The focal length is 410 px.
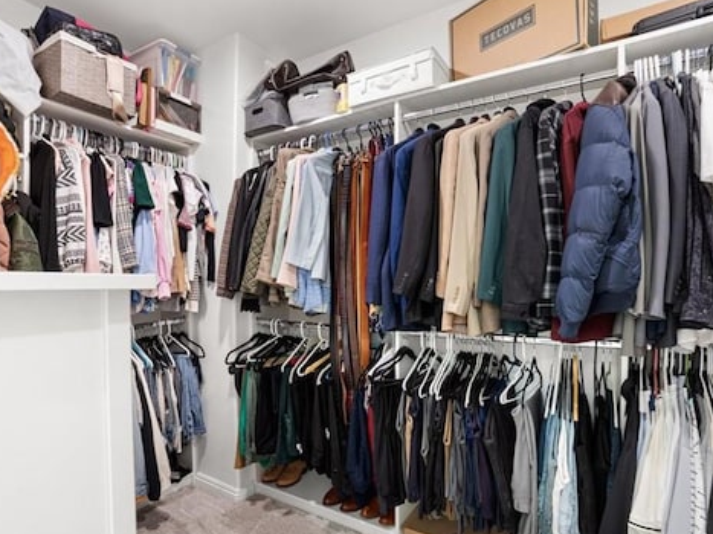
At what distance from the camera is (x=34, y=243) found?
1.72 metres

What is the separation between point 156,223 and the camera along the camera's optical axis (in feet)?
7.19

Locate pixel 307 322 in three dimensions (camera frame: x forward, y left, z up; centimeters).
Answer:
(243, 28, -33)

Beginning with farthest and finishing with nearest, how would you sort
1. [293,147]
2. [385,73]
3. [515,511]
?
[293,147] > [385,73] > [515,511]

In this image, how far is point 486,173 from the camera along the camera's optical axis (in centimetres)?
147

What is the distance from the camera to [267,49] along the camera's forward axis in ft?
8.65

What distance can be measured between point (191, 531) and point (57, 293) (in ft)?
5.91

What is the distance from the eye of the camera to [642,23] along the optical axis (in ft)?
4.78

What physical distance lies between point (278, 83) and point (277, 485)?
7.33 ft

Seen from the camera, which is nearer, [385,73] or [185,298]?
[385,73]

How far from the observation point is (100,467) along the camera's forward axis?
0.75 meters

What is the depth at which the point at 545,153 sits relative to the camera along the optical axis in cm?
129

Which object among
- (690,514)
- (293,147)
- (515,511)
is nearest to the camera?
(690,514)

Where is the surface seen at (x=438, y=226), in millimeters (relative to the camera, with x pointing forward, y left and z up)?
(1527, -306, 146)

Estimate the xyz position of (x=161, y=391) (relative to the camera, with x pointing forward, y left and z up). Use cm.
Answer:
(218, 102, -66)

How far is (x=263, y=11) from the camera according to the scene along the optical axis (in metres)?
2.27

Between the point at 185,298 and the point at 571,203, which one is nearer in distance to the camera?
the point at 571,203

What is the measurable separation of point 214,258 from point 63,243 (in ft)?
2.55

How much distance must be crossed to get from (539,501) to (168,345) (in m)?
2.04

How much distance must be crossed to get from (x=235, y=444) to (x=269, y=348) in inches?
22.7

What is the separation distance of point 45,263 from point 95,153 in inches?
22.7

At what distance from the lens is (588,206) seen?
3.58 ft

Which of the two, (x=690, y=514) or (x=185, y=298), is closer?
(x=690, y=514)
